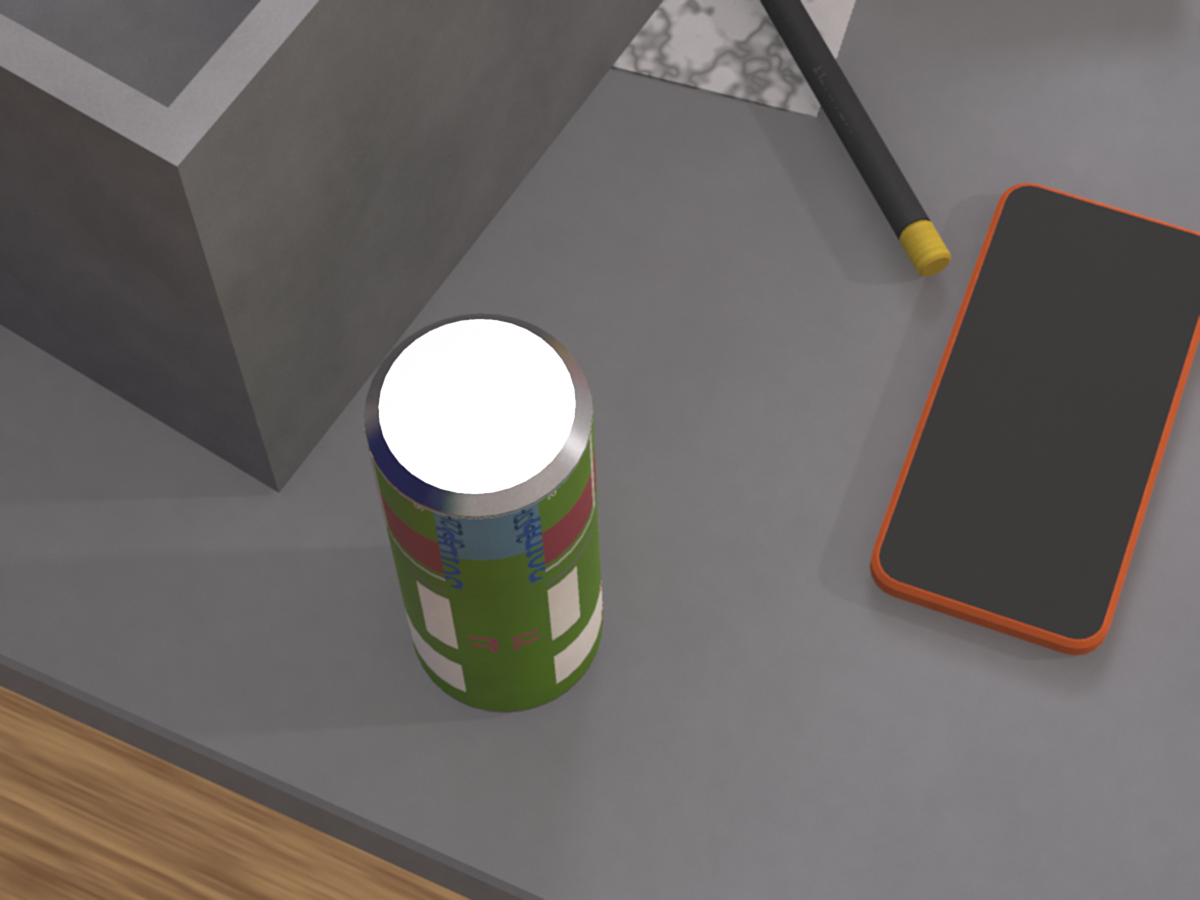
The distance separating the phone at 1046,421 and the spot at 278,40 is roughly twenty-six centimetres.
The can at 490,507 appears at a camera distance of fifty-seven centimetres.
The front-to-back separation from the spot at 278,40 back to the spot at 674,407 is fifteen centimetres.
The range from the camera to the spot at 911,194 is seventy-four centimetres.
